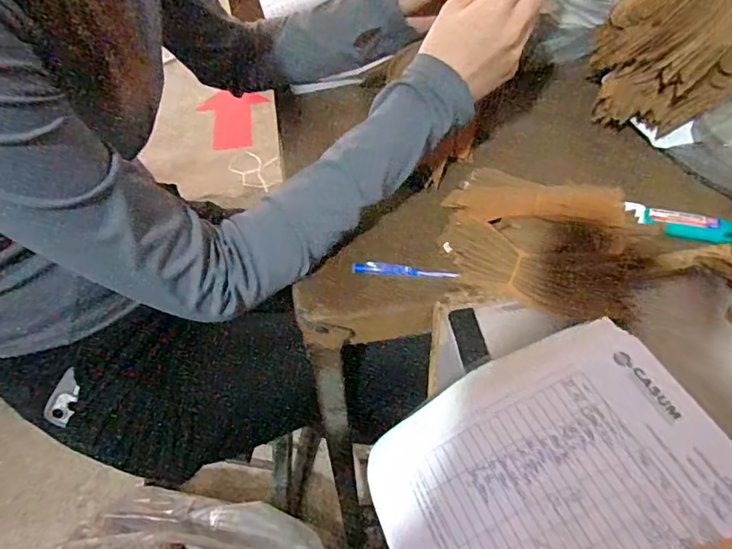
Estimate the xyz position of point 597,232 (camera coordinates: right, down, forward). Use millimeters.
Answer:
(173, -32, 395)

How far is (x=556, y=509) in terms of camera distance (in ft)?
0.988

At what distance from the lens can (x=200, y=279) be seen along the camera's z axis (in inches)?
14.75

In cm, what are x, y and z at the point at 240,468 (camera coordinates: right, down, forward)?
(-27.1, 41.7, 110.0)

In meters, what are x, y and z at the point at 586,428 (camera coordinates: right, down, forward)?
(0.135, 0.095, 0.324)

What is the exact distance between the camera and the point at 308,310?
1.352ft

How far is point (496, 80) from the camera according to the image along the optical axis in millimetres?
428

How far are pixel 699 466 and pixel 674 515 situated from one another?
33mm

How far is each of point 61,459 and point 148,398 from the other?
765mm

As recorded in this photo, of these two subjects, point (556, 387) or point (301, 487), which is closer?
point (556, 387)

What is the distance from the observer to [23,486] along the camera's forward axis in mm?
1079

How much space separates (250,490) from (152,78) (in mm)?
914

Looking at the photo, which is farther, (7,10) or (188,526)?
(188,526)

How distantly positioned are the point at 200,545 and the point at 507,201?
721 mm

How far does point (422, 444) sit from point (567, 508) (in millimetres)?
94

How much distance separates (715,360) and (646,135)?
25.9 centimetres

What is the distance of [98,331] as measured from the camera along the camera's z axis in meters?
0.503

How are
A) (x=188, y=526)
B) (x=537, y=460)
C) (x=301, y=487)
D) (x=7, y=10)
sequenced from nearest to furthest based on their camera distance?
(x=7, y=10), (x=537, y=460), (x=188, y=526), (x=301, y=487)

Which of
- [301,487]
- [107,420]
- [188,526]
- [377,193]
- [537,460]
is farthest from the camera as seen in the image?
[301,487]

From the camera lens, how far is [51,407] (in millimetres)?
503

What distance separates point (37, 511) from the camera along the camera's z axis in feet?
3.449

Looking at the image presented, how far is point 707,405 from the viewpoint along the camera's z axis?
345 mm

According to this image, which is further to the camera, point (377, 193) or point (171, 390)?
point (171, 390)
